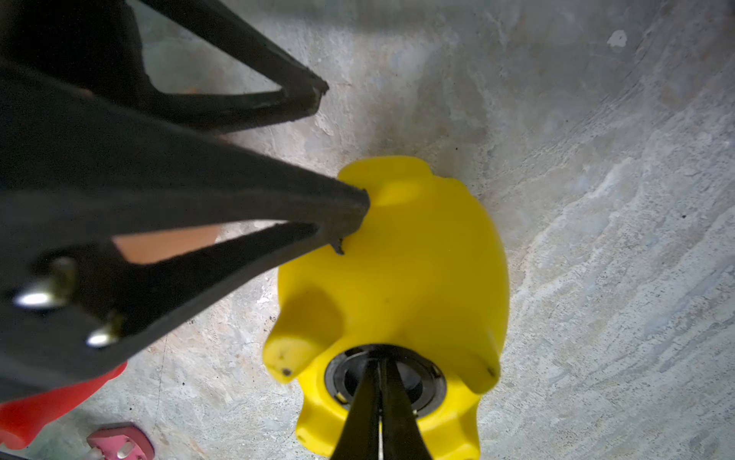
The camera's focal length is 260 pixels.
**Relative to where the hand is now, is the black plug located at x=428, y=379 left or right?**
Going by the photo, right.

